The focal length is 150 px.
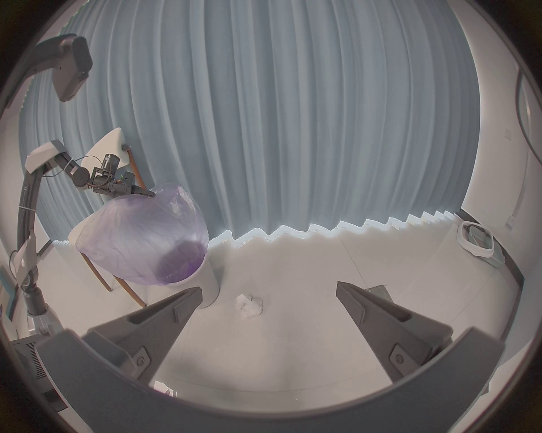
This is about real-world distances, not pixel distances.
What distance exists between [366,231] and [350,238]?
0.522 feet

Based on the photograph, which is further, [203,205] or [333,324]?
[203,205]

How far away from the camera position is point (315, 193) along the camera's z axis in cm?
79.2

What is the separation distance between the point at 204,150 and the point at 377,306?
836 millimetres

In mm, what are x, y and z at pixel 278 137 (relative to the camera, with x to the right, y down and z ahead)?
(40, -373, 637)

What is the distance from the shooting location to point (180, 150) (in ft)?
1.971

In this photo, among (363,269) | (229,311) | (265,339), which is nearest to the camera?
(265,339)

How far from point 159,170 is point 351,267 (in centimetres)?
114.2

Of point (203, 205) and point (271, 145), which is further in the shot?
point (203, 205)

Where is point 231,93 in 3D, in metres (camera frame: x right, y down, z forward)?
(-0.176, -0.561, 0.527)

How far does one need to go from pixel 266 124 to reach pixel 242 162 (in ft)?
0.750

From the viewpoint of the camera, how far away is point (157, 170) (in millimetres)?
650

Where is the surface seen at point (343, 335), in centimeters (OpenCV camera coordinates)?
(27.4, 44.0, 41.2)

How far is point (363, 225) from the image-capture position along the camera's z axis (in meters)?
0.910

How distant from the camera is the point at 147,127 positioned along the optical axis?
0.523 metres

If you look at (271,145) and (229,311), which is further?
(271,145)

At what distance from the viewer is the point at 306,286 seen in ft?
2.032

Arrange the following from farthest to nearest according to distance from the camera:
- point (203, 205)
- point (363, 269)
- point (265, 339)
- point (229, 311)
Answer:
point (203, 205)
point (363, 269)
point (229, 311)
point (265, 339)

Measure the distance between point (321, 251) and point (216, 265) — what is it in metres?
0.595

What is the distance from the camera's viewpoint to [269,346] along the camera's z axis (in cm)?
41.4

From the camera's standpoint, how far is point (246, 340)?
1.425 feet

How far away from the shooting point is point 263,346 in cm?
41.4

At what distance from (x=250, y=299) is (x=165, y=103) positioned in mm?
926
